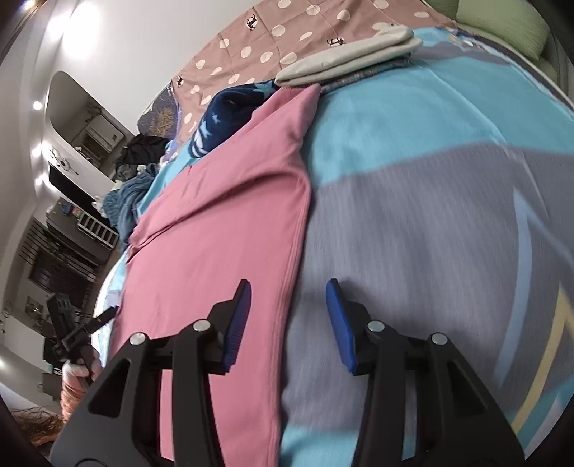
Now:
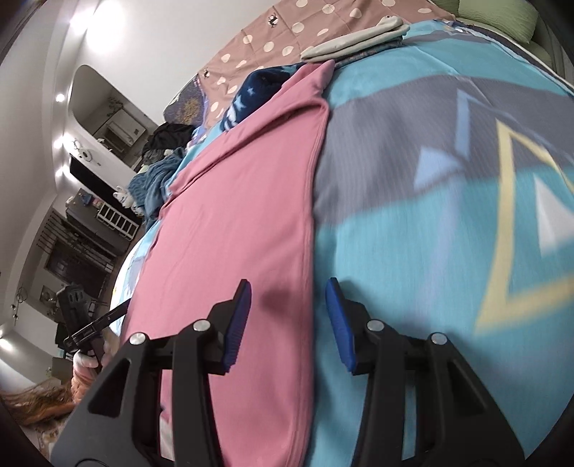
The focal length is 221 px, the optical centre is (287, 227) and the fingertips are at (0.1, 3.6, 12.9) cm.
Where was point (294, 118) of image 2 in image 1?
[263, 186]
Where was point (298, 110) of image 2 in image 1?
[267, 177]
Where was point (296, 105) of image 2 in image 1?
[263, 171]
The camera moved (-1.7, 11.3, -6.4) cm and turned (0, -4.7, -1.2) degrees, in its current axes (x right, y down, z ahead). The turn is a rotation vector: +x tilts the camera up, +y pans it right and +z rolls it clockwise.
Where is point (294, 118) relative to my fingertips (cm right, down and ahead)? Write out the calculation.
Same point in image 1: (263, 186)
Lens distortion: too large to triangulate
Estimated depth ~ 27.9 cm
Right of the camera ~ 1.0 cm
Down from the camera ~ -15.1 cm
Offset = (right, down, depth) - fingertips = (1.0, -15.1, 27.9) - (0.1, 3.6, 12.9) = (0.9, -18.7, 15.0) cm
Is that point where the fingertips would close? no
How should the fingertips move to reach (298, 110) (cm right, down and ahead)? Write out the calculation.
Same point in image 1: (267, 177)
Lens distortion: too large to triangulate
Estimated depth ~ 28.7 cm
Right of the camera ~ 1.5 cm
Down from the camera ~ -16.9 cm
Offset = (right, down, depth) - fingertips = (1.5, -16.9, 28.7) - (0.1, 3.6, 12.9) = (1.4, -20.5, 15.8) cm
Is that point where the fingertips would close? no
